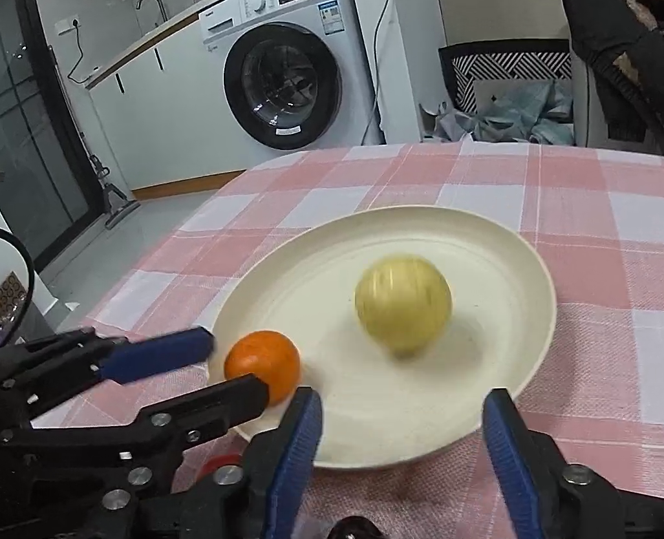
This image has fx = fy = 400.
**What's the range from the camera to the yellow-green fruit @ x=402, y=300?
[A] 94 mm [B] 49 mm [C] 178 mm**
[C]

**How much depth separates the surface at x=123, y=447 from the surface at x=584, y=126?
[A] 694 mm [B] 434 mm**
[A]

**Depth difference? the surface at x=109, y=264 vs. the surface at x=610, y=118.
[A] 1926 mm [B] 1050 mm**
[B]

